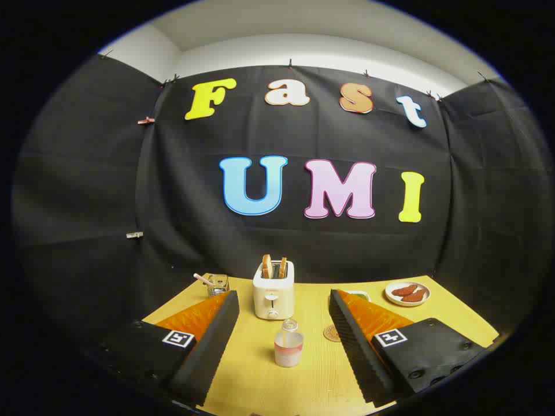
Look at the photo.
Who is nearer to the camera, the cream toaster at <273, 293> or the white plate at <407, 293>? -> the cream toaster
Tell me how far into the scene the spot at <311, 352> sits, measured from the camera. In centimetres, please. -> 33.3 centimetres
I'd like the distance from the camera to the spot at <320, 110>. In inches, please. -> 32.9 inches
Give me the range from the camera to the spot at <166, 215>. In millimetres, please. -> 826 millimetres
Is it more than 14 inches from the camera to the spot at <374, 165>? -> yes
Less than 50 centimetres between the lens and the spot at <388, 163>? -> no
